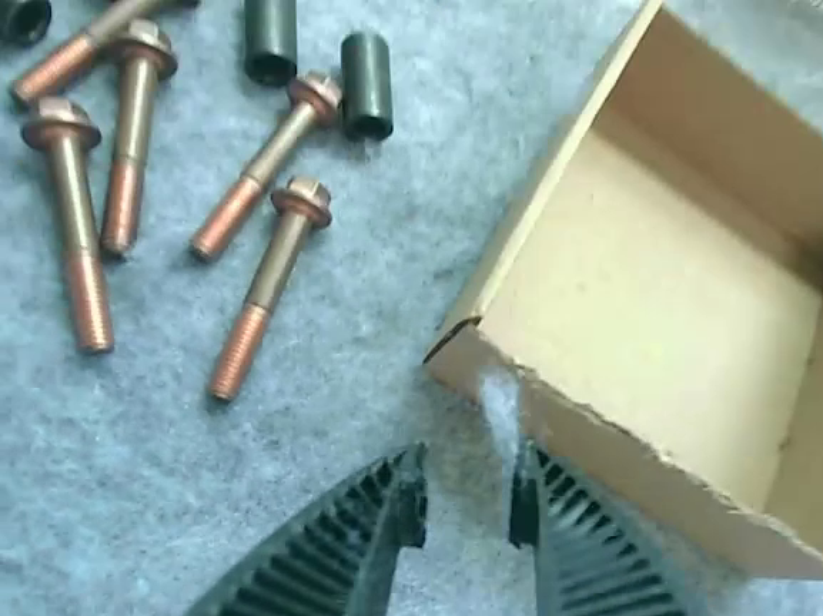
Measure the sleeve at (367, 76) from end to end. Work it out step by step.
Real size: about 3.7 cm
Endpoints: (367, 32), (367, 139)
Apparent size = 139 - 32 = 107 px
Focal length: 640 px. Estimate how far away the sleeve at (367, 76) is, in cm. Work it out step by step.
Depth = focal length * real size / apparent size = 640 * 3.7 / 107 = 22.1 cm
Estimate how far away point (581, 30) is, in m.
0.29
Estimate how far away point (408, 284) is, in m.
0.23
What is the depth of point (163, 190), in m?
0.20
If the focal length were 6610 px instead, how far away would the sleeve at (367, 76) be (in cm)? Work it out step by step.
Depth = focal length * real size / apparent size = 6610 * 3.7 / 107 = 228.6 cm
